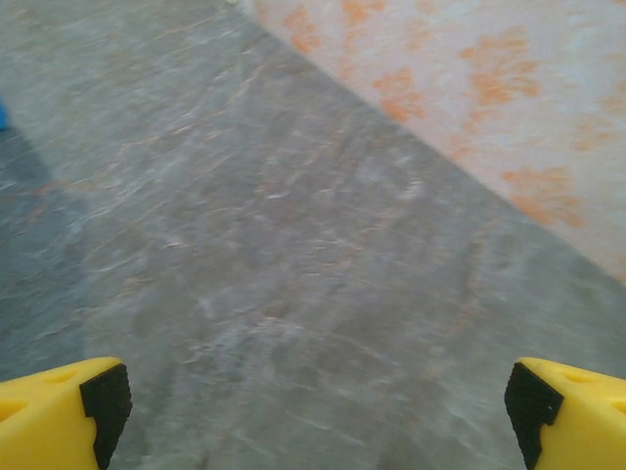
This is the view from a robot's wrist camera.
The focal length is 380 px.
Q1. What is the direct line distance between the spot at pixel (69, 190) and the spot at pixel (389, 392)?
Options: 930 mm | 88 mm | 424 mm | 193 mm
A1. 193 mm

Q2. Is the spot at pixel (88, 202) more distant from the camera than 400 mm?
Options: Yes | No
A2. No

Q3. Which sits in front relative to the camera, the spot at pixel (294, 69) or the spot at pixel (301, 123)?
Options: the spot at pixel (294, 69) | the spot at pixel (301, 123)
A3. the spot at pixel (301, 123)

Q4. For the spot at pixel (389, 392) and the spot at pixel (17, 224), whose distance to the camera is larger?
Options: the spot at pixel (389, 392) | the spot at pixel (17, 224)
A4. the spot at pixel (17, 224)

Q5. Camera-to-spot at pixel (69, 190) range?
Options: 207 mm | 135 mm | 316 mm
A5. 207 mm

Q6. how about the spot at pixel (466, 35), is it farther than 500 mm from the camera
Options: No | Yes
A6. No

